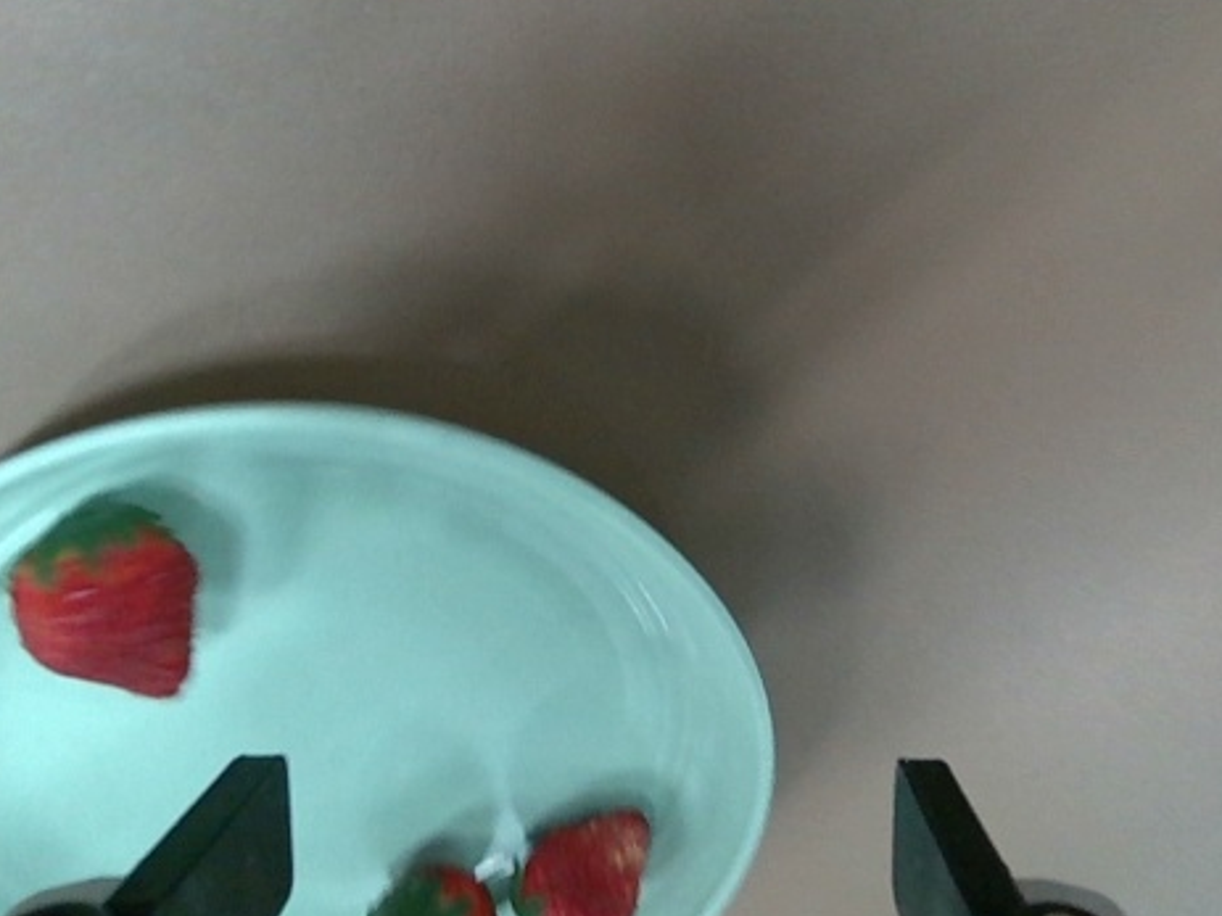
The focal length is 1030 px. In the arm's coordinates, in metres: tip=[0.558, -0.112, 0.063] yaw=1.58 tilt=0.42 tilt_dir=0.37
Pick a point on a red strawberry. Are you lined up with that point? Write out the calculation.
Red strawberry: at (104, 592)
Where the gripper would land: (566, 563)
Error right in the image: about -0.084 m
Error up in the image: about 0.017 m (measured parallel to the ground, though from here the point appears below the landing spot)
Image right, in the arm's axes = (cos(yaw), sin(yaw)) = (cos(1.58), sin(1.58)) = (-0.009, 1.000)
Image up, in the arm's axes = (-sin(yaw), cos(yaw)) = (-1.000, -0.009)
Move = error right * image right + error up * image up = -0.084 * (-0.009, 1.000) + 0.017 * (-1.000, -0.009) = (-0.016, -0.084) m
Goal = tip + move = (0.558, -0.112) + (-0.016, -0.084) = (0.542, -0.196) m
Distance to move = sqrt((-0.016)^2 + (-0.084)^2) = 0.086 m
Lined up (within 0.02 m)? 0.086 >= 0.02, so no
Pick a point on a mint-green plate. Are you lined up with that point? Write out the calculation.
Mint-green plate: at (473, 653)
Where the gripper would land: (566, 563)
Error right in the image: about -0.022 m
Error up in the image: about -0.025 m
Image right, in the arm's axes = (cos(yaw), sin(yaw)) = (cos(1.58), sin(1.58)) = (-0.009, 1.000)
Image up, in the arm's axes = (-sin(yaw), cos(yaw)) = (-1.000, -0.009)
Move = error right * image right + error up * image up = -0.022 * (-0.009, 1.000) + (-0.025) * (-1.000, -0.009) = (0.025, -0.022) m
Goal = tip + move = (0.558, -0.112) + (0.025, -0.022) = (0.583, -0.134) m
Distance to move = sqrt(0.025^2 + (-0.022)^2) = 0.033 m
Lined up (within 0.02 m)? 0.033 >= 0.02, so no
